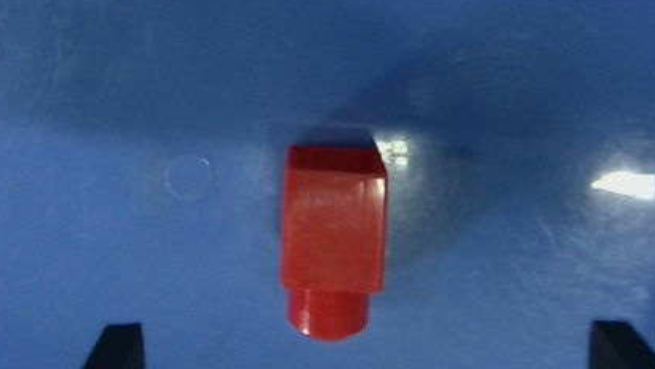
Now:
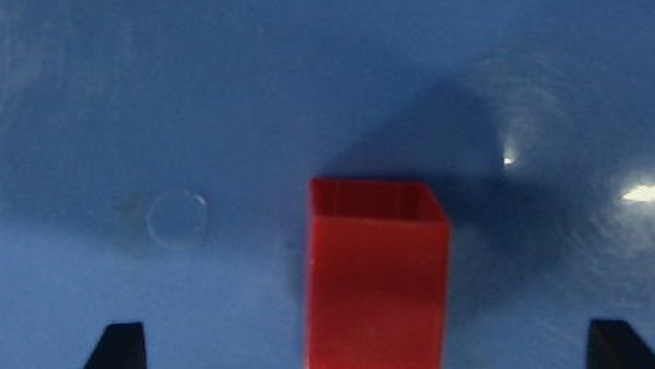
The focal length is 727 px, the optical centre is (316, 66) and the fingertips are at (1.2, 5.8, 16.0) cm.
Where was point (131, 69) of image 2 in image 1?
[152, 61]
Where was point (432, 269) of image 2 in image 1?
[378, 209]
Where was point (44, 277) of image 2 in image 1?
[85, 219]
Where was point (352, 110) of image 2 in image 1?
[324, 92]
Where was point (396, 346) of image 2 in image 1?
[350, 267]
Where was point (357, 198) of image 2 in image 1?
[326, 161]
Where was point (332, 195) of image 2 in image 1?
[306, 159]
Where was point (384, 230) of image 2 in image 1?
[341, 179]
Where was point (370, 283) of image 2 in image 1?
[330, 219]
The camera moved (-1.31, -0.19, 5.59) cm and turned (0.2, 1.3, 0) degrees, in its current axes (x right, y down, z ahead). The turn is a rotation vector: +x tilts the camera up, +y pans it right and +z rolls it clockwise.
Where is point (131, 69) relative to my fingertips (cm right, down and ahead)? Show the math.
Match in image 1: (152, 61)
Lens distortion: small
With the camera's turn undone = (152, 61) rotated by (-0.2, -1.3, 0) degrees = (135, 64)
Shift in y = 64 - 69 = -5 px, too small to triangulate
Depth ≈ 18.8 cm
Right of the camera = (x - centre x) * depth / focal length = (131 - 316) * 18.8 / 727 = -4.8 cm
Down from the camera = (y - centre y) * depth / focal length = (69 - 66) * 18.8 / 727 = 0.1 cm
Offset = (right, down, depth) - fingertips = (-4.8, 0.1, 18.8) - (1.2, 5.8, 16.0) = (-6.0, -5.7, 2.8) cm
Between the fingers? no
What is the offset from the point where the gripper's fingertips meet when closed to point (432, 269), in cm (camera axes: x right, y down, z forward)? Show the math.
Match in image 1: (378, 209)
Lens distortion: small
With the camera's turn undone = (378, 209) rotated by (-0.2, -1.3, 0) degrees = (361, 211)
Shift in x = 361 - 432 = -71 px
Pixels from centre = 361 - 316 = 45 px
Depth = (focal length * move right - pixels from centre * move ahead) / shift = (727 * (-1.31) - 45 * 5.59) / (-71) = (-952.37 - 251.55) / (-71) = -1203.92 / (-71) = 17.0 cm
Right of the camera = (x - centre x) * depth / focal length = (432 - 316) * 17.0 / 727 = 2.7 cm
Down from the camera = (y - centre y) * depth / focal length = (269 - 66) * 17.0 / 727 = 4.7 cm
Offset = (right, down, depth) - fingertips = (2.7, 4.7, 17.0) - (1.2, 5.8, 16.0) = (1.5, -1.1, 1.0) cm
Between the fingers? maybe
